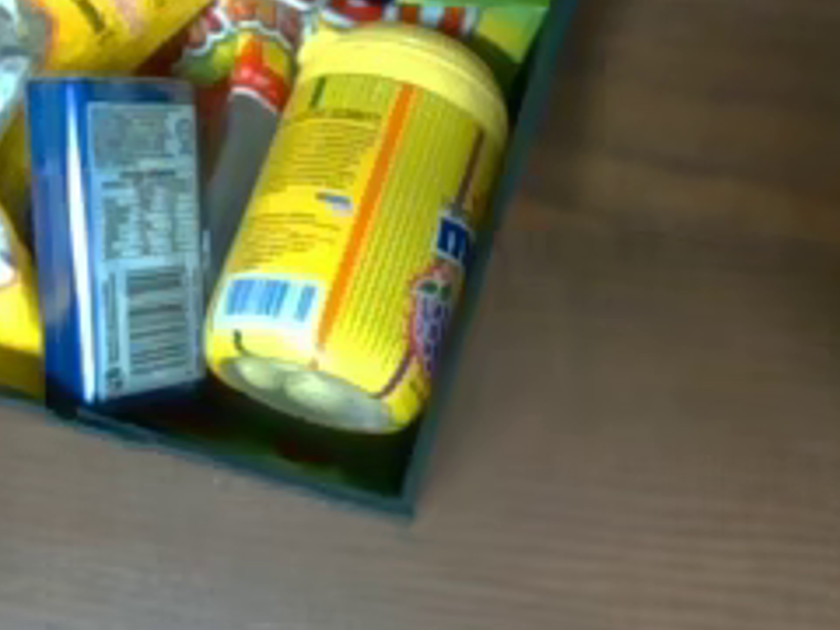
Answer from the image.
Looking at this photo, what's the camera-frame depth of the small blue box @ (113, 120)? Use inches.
About 10.3 inches.
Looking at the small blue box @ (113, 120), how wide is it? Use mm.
About 39 millimetres.
